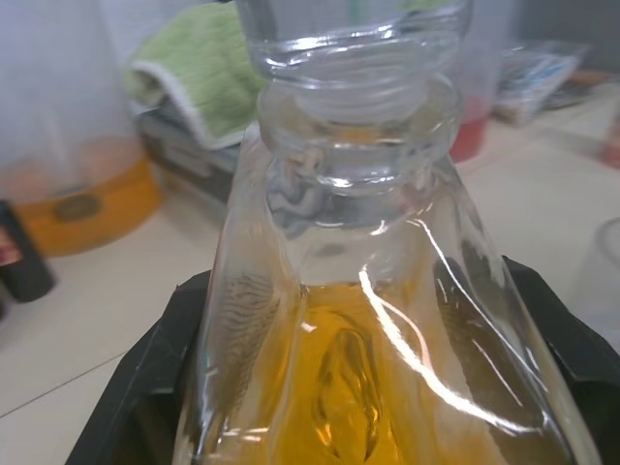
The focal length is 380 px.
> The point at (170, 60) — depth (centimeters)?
28.8 centimeters
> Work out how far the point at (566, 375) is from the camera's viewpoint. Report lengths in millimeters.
61 millimeters
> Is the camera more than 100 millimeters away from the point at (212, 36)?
yes
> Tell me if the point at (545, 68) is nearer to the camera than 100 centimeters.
yes
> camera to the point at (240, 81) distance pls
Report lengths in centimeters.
30.7 centimeters
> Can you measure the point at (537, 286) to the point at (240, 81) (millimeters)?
287 millimeters
